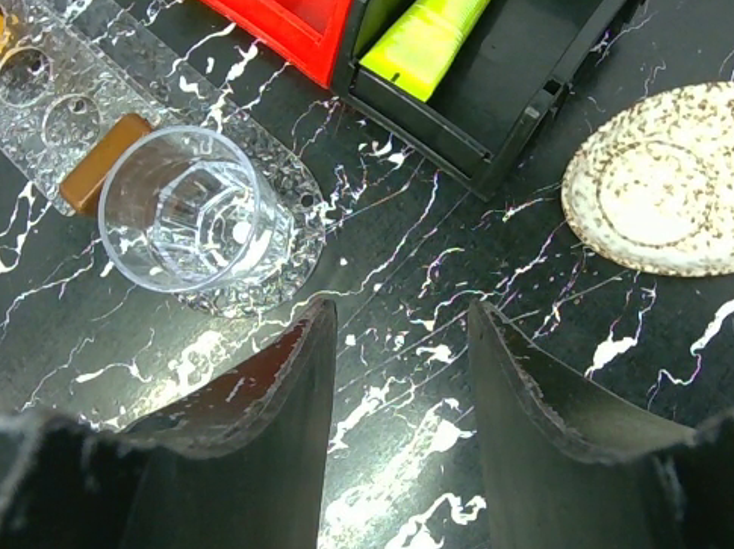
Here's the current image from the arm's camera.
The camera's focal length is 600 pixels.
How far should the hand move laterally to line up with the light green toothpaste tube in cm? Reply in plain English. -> Maybe 0.6 centimetres right.
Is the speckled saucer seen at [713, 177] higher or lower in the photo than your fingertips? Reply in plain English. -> The speckled saucer seen at [713, 177] is higher in the photo.
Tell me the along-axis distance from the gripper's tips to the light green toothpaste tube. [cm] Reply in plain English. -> Around 22.5 centimetres forward.
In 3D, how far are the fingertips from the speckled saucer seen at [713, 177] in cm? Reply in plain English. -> About 28.0 centimetres.
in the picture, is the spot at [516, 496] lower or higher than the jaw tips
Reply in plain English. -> In the picture, the spot at [516, 496] appears lower than the jaw tips.
